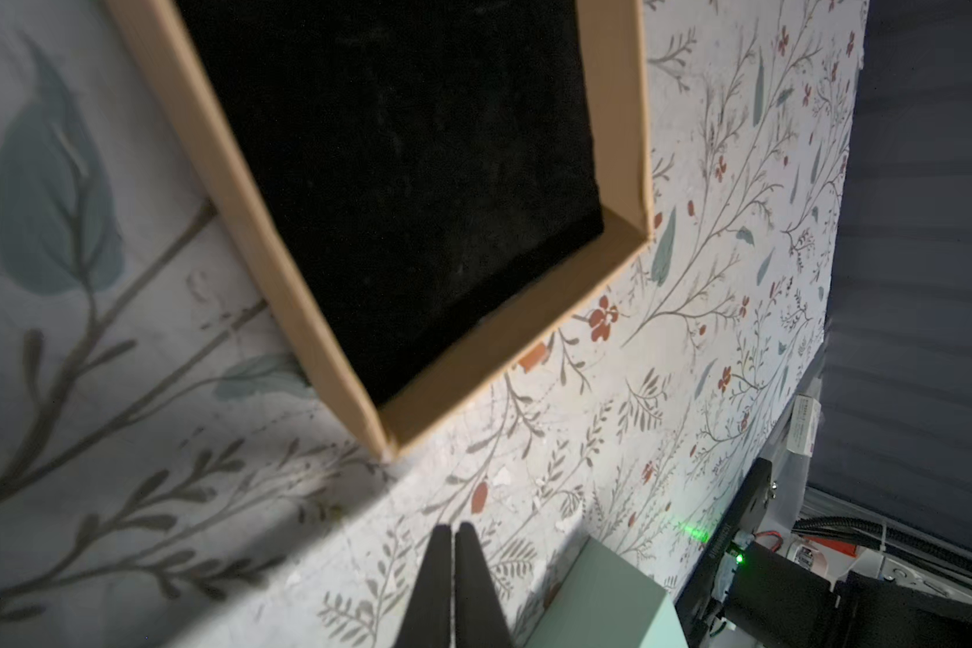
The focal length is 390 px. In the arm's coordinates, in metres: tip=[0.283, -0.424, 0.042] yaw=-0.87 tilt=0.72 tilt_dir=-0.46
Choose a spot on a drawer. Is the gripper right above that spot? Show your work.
Drawer: at (621, 94)
Going straight down, the gripper lands at: (407, 503)
Gap right in the picture ~ 0.041 m
Gap up in the picture ~ 0.098 m
Picture right, in the arm's axes = (cos(yaw), sin(yaw)) = (cos(-0.87), sin(-0.87)) = (0.645, -0.764)
Picture up, in the arm's axes = (-sin(yaw), cos(yaw)) = (0.764, 0.645)
Move = gap right * picture right + gap up * picture up = 0.041 * (0.645, -0.764) + 0.098 * (0.764, 0.645) = (0.101, 0.032) m
New position = tip + move = (0.283, -0.424) + (0.101, 0.032) = (0.384, -0.392) m
Length of the move = sqrt(0.101**2 + 0.032**2) = 0.106 m
Lined up (within 0.02 m)? 0.106 >= 0.02, so no
